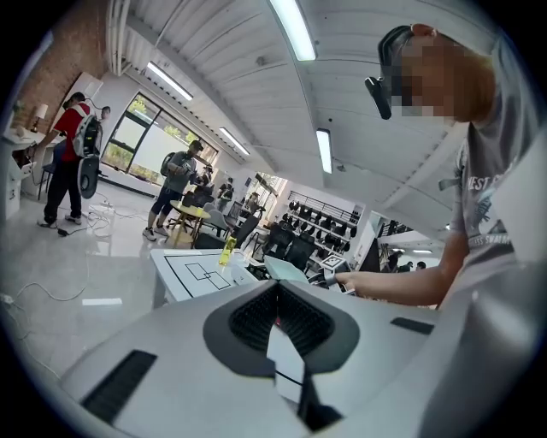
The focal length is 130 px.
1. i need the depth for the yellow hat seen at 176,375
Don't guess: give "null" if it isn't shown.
null
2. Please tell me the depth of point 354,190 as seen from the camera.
3.44 meters
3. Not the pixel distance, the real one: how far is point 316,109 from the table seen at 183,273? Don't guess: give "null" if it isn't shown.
2.47 meters
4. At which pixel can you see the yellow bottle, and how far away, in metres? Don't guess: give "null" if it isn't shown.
226,251, 0.59 meters
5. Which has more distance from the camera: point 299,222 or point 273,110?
Point 299,222
